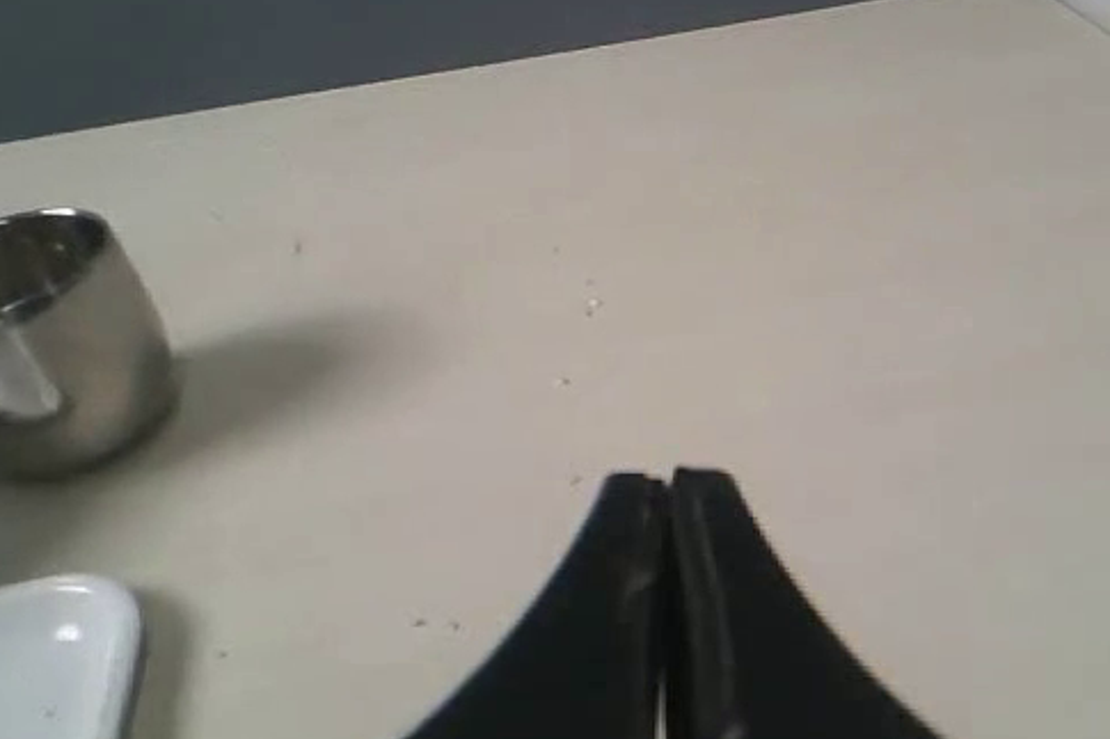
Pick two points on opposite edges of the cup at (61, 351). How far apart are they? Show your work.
Real span ≈ 9.2 cm
Edge pixels: (61, 209), (61, 470)
Span in the image = 470 − 209 = 261 px
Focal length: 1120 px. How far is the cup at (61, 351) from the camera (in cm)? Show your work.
Distance from the camera = focal length × real span ÷ span in the image = 1120 × 9.2 ÷ 261 = 39.5 cm
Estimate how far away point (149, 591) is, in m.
0.341
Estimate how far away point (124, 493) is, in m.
0.378
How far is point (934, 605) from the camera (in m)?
0.316
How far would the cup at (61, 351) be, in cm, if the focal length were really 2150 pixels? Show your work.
Distance from the camera = focal length × real span ÷ span in the image = 2150 × 9.2 ÷ 261 = 75.8 cm
